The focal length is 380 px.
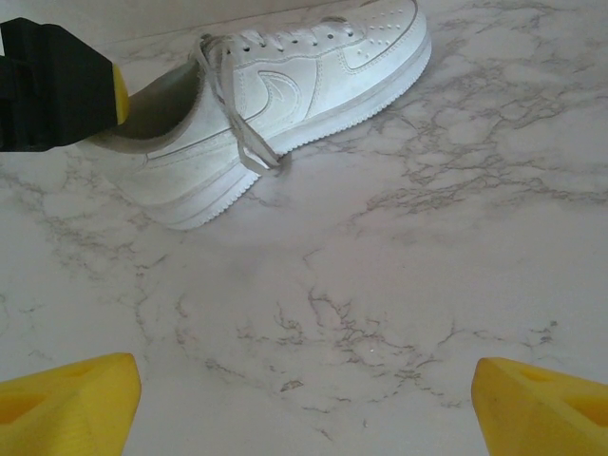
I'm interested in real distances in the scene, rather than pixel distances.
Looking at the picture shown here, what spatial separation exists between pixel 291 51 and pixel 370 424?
0.794 feet

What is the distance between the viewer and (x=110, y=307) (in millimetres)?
295

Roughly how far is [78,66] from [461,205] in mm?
248

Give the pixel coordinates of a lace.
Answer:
[242, 142]

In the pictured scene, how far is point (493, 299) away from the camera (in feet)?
0.741

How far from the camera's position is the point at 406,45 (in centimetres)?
28.7

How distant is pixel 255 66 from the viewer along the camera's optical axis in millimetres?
246

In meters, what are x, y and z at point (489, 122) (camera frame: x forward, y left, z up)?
(0.286, -0.143, 0.084)

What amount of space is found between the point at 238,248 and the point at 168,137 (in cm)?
9.6

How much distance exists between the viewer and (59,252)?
13.27 inches

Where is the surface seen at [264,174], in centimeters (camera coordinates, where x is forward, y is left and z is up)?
(31.6, 3.3, 4.8)

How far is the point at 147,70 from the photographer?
1.438 ft

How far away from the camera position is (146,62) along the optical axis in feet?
1.469

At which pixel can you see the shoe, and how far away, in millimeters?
(285,104), 268 millimeters

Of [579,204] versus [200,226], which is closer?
[579,204]

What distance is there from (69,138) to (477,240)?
0.250 m

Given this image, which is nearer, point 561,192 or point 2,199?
point 561,192

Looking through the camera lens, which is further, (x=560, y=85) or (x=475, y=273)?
(x=560, y=85)

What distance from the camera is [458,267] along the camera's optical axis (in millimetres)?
240
